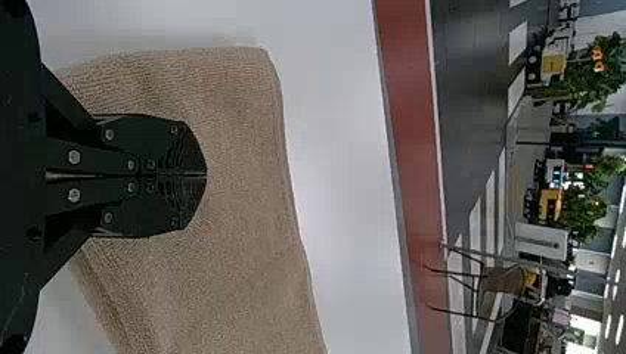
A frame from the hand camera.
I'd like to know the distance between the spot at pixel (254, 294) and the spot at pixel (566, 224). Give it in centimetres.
1053.9 centimetres
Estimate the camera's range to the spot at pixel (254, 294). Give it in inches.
11.3 inches
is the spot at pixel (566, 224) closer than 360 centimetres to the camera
no
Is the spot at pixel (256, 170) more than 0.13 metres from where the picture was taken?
yes
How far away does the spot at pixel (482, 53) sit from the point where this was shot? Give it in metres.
4.187 metres
